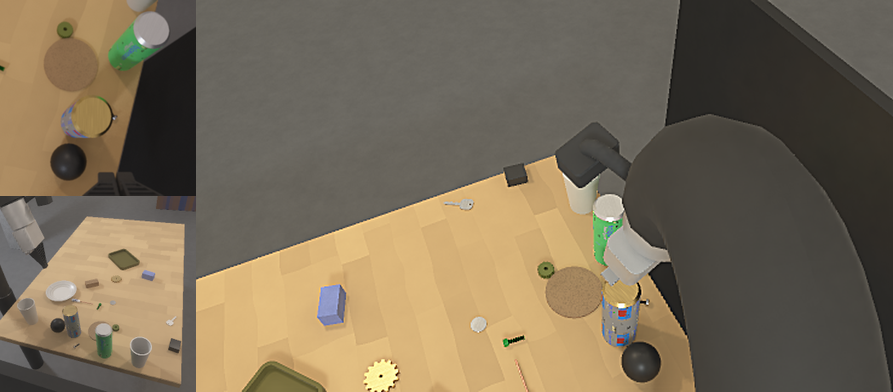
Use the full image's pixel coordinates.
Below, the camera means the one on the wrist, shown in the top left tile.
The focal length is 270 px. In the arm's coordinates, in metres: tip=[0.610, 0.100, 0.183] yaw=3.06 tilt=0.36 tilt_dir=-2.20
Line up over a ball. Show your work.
Ball: at (68, 162)
Where the gripper would land: (65, 155)
Offset right in the picture ≈ 0.004 m
Offset up in the picture ≈ -0.009 m
Picture right, in the arm's axes = (cos(yaw), sin(yaw)) = (cos(3.06), sin(3.06)) = (-0.997, 0.082)
Picture up, in the arm's axes = (-sin(yaw), cos(yaw)) = (-0.082, -0.997)
Move = offset right * picture right + offset up * picture up = 0.004 * (-0.997, 0.082) + (-0.009) * (-0.082, -0.997) = (-0.003, 0.009) m
Target = tip + move = (0.610, 0.100) + (-0.003, 0.009) = (0.607, 0.109) m
Distance to move = sqrt((-0.003)^2 + 0.009^2) = 0.009 m
Lined up to begin with (within 0.02 m)? 0.009 < 0.02, so yes
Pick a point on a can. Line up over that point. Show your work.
Can: at (87, 117)
Where the gripper would land: (65, 155)
Offset right in the picture ≈ 0.016 m
Offset up in the picture ≈ 0.049 m
Picture right, in the arm's axes = (cos(yaw), sin(yaw)) = (cos(3.06), sin(3.06)) = (-0.997, 0.082)
Picture up, in the arm's axes = (-sin(yaw), cos(yaw)) = (-0.082, -0.997)
Move = offset right * picture right + offset up * picture up = 0.016 * (-0.997, 0.082) + 0.049 * (-0.082, -0.997) = (-0.020, -0.048) m
Target = tip + move = (0.610, 0.100) + (-0.020, -0.048) = (0.590, 0.052) m
Distance to move = sqrt((-0.020)^2 + (-0.048)^2) = 0.052 m
Lined up to begin with (within 0.02 m)? 0.052 >= 0.02, so no
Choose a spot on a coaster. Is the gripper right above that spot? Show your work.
Coaster: at (70, 64)
Where the gripper would land: (65, 155)
Offset right in the picture ≈ 0.012 m
Offset up in the picture ≈ 0.151 m
Picture right, in the arm's axes = (cos(yaw), sin(yaw)) = (cos(3.06), sin(3.06)) = (-0.997, 0.082)
Picture up, in the arm's axes = (-sin(yaw), cos(yaw)) = (-0.082, -0.997)
Move = offset right * picture right + offset up * picture up = 0.012 * (-0.997, 0.082) + 0.151 * (-0.082, -0.997) = (-0.024, -0.150) m
Target = tip + move = (0.610, 0.100) + (-0.024, -0.150) = (0.586, -0.050) m
Distance to move = sqrt((-0.024)^2 + (-0.150)^2) = 0.152 m
Lined up (within 0.02 m)? 0.152 >= 0.02, so no
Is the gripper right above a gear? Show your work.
Gear: at (66, 27)
Where the gripper would land: (65, 155)
Offset right in the picture ≈ 0.002 m
Offset up in the picture ≈ 0.215 m
Picture right, in the arm's axes = (cos(yaw), sin(yaw)) = (cos(3.06), sin(3.06)) = (-0.997, 0.082)
Picture up, in the arm's axes = (-sin(yaw), cos(yaw)) = (-0.082, -0.997)
Move = offset right * picture right + offset up * picture up = 0.002 * (-0.997, 0.082) + 0.215 * (-0.082, -0.997) = (-0.020, -0.214) m
Target = tip + move = (0.610, 0.100) + (-0.020, -0.214) = (0.590, -0.114) m
Distance to move = sqrt((-0.020)^2 + (-0.214)^2) = 0.215 m
Lined up (within 0.02 m)? 0.215 >= 0.02, so no
